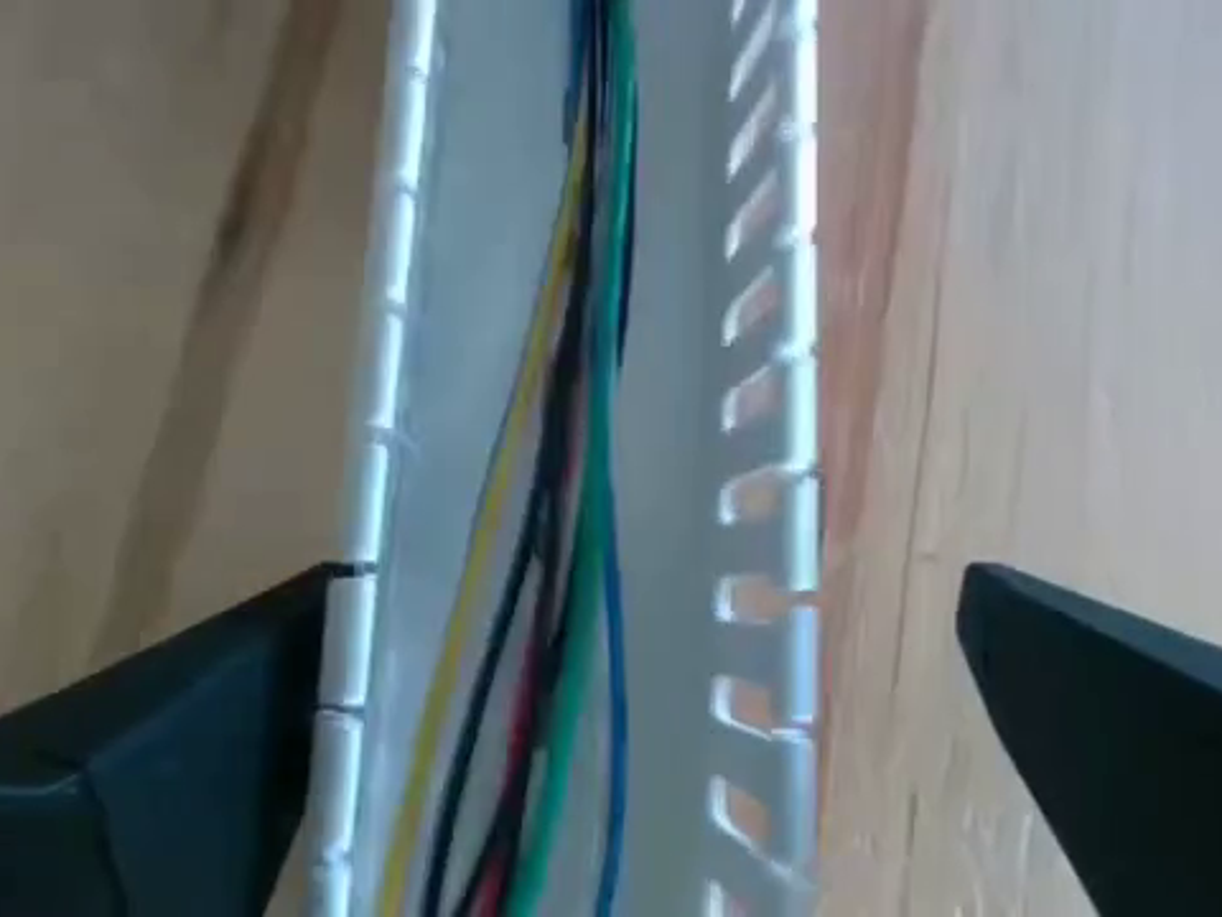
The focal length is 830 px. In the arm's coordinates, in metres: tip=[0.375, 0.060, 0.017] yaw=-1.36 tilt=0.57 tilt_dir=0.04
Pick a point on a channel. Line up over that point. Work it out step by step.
Channel: at (777, 485)
Spot straight below the gripper: (637, 606)
Error right in the image ≈ 0.024 m
Error up in the image ≈ 0.020 m
Image right, in the arm's axes = (cos(yaw), sin(yaw)) = (cos(-1.36), sin(-1.36)) = (0.209, -0.978)
Image up, in the arm's axes = (-sin(yaw), cos(yaw)) = (0.978, 0.209)
Move = error right × image right + error up × image up = 0.024 × (0.209, -0.978) + 0.020 × (0.978, 0.209) = (0.025, -0.019) m
Goal = tip + move = (0.375, 0.060) + (0.025, -0.019) = (0.400, 0.041) m
Length of the move = √(0.025² + (-0.019)²) = 0.031 m
Lined up before moving (within 0.02 m)? 0.031 ≥ 0.02, so no
